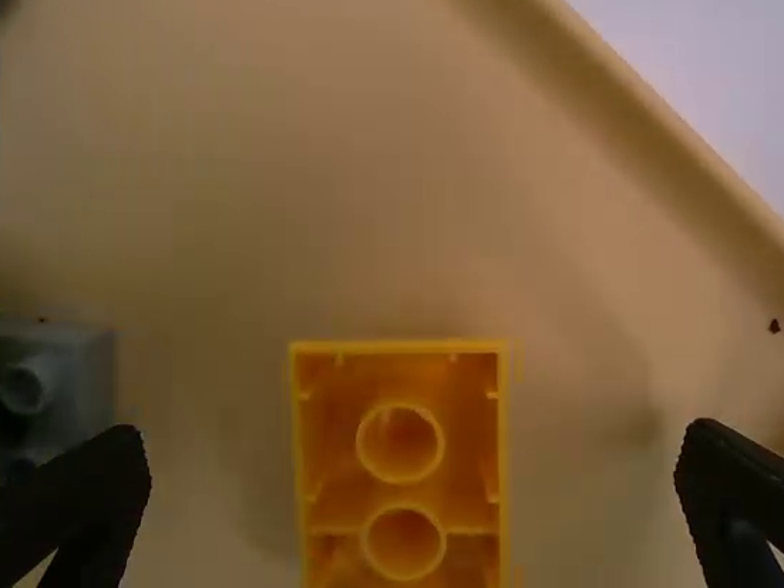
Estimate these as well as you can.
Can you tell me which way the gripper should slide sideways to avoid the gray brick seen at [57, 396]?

right

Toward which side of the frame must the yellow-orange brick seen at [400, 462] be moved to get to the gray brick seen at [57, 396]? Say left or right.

left

